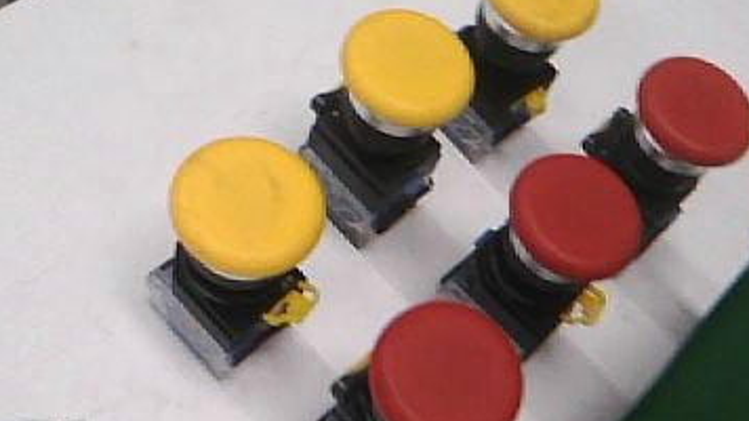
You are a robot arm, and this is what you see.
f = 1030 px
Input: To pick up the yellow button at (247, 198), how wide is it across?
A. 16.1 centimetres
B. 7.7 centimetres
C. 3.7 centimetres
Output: C
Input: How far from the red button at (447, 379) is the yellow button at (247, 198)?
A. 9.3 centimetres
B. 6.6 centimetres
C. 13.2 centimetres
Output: B
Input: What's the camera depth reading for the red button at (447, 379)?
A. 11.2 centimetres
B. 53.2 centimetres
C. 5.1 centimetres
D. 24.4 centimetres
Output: D
